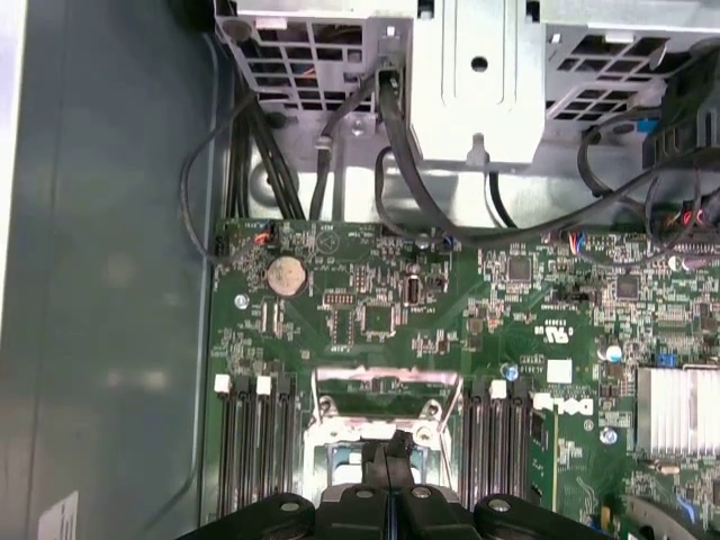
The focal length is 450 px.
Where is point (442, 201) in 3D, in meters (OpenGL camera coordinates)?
(0.048, 0.042, -0.253)

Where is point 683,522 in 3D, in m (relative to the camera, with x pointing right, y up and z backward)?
(0.134, -0.101, -0.182)

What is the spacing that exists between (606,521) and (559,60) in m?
0.22

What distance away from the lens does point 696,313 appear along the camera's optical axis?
0.24m

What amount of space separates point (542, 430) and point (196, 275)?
0.18m

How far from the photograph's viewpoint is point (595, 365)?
0.23 meters

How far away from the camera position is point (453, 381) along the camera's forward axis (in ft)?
0.77

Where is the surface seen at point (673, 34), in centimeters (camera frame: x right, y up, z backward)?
(11.9, 9.1, -16.7)

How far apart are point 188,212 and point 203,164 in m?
0.04

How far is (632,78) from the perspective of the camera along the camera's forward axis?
19.9 cm

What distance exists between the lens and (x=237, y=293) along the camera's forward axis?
23.7 centimetres

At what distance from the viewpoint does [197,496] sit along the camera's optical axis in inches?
9.05

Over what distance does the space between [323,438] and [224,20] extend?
194mm

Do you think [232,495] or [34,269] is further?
[232,495]

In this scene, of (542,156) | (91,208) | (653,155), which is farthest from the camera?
(542,156)

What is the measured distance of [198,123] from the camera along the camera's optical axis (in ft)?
0.71

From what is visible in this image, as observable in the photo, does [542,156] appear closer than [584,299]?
No

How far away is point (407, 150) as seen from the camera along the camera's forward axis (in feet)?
0.55

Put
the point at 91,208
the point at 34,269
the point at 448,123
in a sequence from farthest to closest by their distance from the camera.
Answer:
the point at 448,123 → the point at 91,208 → the point at 34,269

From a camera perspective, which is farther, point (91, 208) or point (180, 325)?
point (180, 325)

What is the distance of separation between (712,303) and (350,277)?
0.20 meters

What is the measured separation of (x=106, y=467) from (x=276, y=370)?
0.10 meters

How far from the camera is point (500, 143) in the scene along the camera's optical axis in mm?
158
